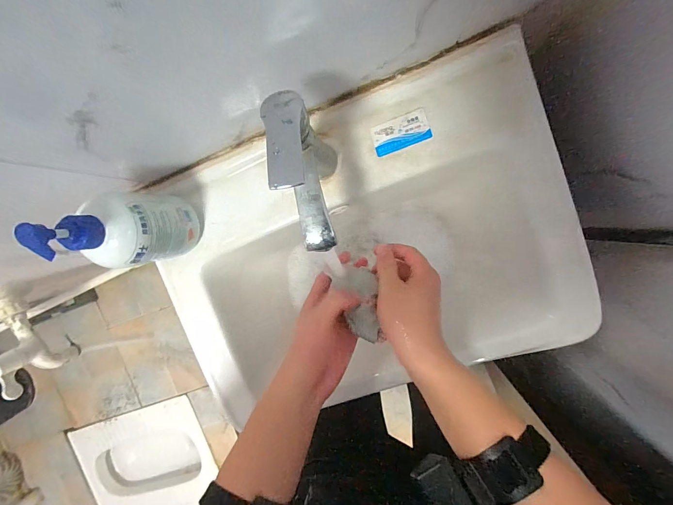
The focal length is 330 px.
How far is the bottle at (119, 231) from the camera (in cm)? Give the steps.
Endpoints: (13, 231), (203, 230)
Actual size: about 20.1 cm
Size in pixels = sqrt((203 - 13)^2 + (231 - 230)^2) = 190 px
Depth = focal length * actual size / size in pixels = 330 * 20.1 / 190 = 34.9 cm
